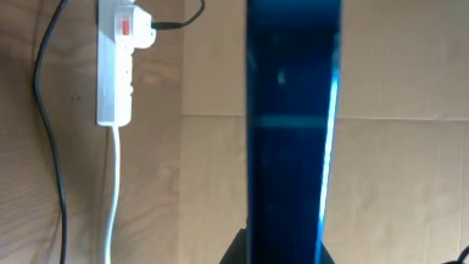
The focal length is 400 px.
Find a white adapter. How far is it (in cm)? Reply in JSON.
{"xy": [127, 33], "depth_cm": 47.2}
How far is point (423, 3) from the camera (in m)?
0.890
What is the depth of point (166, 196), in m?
0.827
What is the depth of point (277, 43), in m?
0.049
